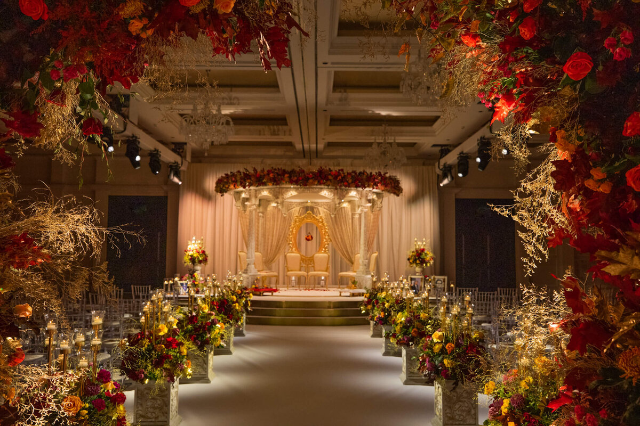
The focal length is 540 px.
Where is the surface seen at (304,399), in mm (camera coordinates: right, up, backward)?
(-157, -1932, -5531)

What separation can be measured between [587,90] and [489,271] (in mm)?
14905

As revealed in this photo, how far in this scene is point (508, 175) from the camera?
15.8m

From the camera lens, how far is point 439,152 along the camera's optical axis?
51.0ft

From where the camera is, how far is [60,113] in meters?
2.00

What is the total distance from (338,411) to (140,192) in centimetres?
1222

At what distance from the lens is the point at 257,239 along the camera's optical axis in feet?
49.7

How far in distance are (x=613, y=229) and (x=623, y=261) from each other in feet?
0.41

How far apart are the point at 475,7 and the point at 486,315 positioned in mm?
8790

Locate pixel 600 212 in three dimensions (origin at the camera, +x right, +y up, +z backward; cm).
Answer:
(83, 0, -158)

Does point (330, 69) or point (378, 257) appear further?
point (378, 257)

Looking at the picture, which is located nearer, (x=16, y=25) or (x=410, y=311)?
(x=16, y=25)

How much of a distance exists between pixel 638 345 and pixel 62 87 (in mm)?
2032

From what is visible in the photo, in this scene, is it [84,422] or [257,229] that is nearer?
[84,422]

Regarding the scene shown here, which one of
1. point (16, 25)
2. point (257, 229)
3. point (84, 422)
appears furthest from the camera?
point (257, 229)

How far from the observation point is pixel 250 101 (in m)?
10.7

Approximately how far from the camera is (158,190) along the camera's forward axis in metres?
15.9

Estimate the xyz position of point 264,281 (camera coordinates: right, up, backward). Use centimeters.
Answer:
(-148, -185, -1436)

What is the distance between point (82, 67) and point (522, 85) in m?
1.47

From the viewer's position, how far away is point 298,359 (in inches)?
299

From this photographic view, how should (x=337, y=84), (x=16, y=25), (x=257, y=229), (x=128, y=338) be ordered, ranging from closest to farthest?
(x=16, y=25)
(x=128, y=338)
(x=337, y=84)
(x=257, y=229)

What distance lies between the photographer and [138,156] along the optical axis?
11180 mm

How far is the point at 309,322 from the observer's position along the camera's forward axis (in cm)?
1132
